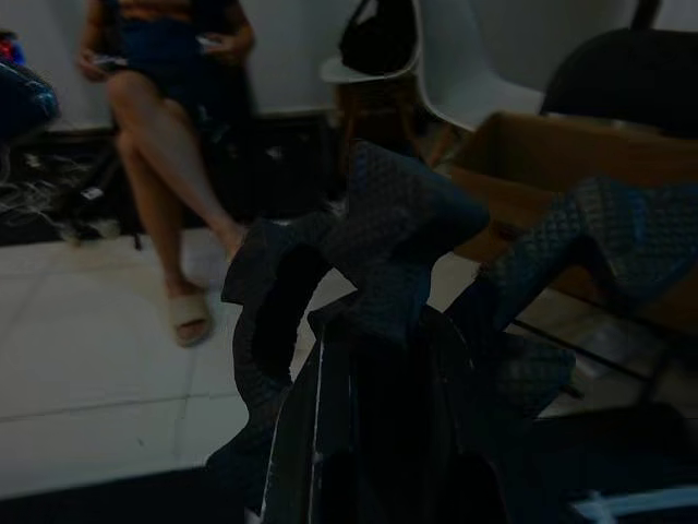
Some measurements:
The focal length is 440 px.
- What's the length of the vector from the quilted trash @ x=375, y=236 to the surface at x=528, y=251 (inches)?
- 1.4 inches
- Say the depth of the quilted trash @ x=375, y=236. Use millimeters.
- 93 millimeters
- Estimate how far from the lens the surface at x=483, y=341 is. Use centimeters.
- 10.0 centimeters
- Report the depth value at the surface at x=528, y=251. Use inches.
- 3.9 inches
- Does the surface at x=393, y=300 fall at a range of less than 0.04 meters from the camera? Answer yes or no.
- No
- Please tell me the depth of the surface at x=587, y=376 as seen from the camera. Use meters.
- 0.971 meters
